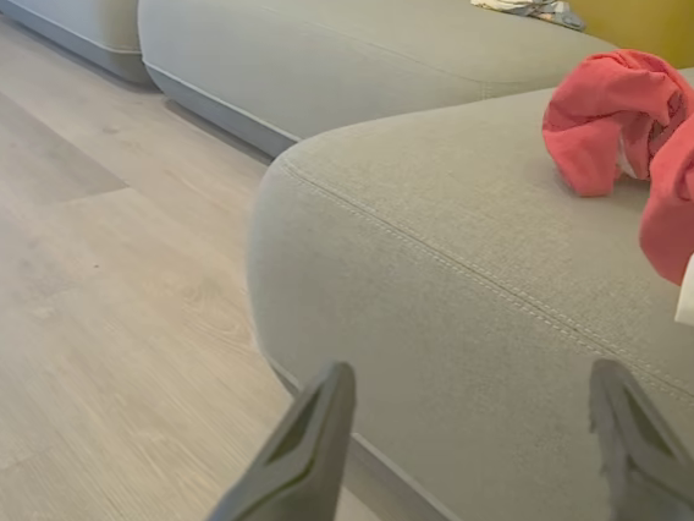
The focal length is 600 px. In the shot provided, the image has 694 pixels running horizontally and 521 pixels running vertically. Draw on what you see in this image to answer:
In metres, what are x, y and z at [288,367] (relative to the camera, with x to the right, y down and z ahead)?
(-0.058, 0.111, 0.645)

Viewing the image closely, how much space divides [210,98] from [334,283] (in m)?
1.094

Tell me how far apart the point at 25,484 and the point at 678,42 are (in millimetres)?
1341

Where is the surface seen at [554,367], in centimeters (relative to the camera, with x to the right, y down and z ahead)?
(13.1, 6.8, 36.6)

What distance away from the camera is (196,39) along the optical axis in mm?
1496

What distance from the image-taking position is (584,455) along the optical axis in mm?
351

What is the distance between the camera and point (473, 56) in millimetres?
965

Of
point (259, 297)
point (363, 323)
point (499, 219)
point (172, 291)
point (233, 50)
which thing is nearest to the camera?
point (499, 219)

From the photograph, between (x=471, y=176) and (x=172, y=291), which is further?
(x=172, y=291)

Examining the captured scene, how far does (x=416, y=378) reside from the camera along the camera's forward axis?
0.468 metres

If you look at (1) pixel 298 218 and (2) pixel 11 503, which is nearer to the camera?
(1) pixel 298 218

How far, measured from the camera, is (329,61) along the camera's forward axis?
114.9 cm

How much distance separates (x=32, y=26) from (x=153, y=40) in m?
0.816

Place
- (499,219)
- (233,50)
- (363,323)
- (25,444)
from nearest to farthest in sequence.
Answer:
(499,219)
(363,323)
(25,444)
(233,50)

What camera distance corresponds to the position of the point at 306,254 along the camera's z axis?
0.555m

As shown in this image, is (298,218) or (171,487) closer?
(298,218)

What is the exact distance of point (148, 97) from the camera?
72.17 inches

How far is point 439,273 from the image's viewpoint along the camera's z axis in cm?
44.0

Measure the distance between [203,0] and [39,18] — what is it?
0.952 meters

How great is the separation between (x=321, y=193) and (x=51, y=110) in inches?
54.85

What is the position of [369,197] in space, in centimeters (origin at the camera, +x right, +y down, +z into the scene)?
(1.9, -5.2, 51.1)

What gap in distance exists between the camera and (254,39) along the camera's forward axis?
1316 millimetres

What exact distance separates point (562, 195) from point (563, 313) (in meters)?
0.129
